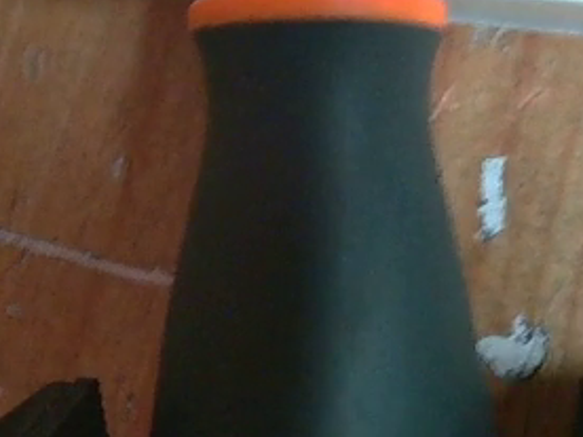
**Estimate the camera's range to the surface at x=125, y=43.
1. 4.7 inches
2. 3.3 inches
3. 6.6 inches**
1.

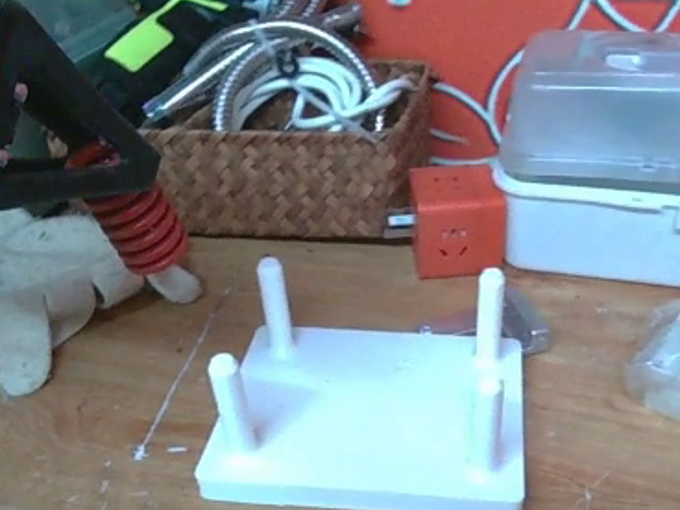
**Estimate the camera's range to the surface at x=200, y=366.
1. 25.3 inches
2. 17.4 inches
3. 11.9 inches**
2.

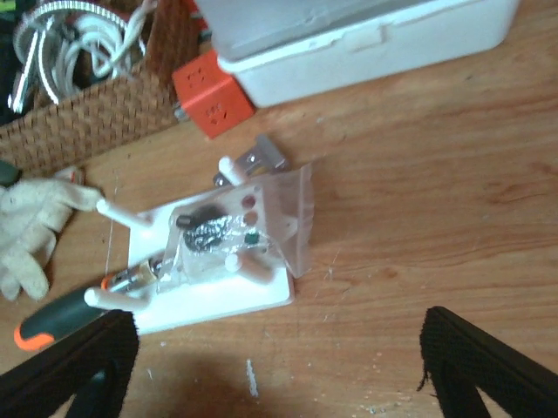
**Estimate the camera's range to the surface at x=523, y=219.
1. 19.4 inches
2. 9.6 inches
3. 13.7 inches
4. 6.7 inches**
2.

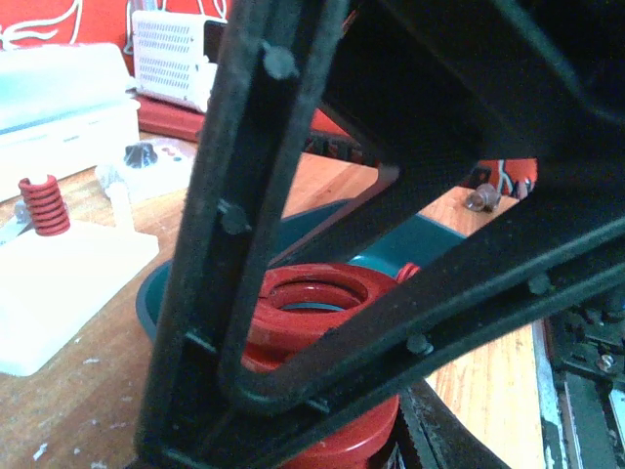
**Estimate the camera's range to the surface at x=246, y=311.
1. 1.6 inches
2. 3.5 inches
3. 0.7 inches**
1.

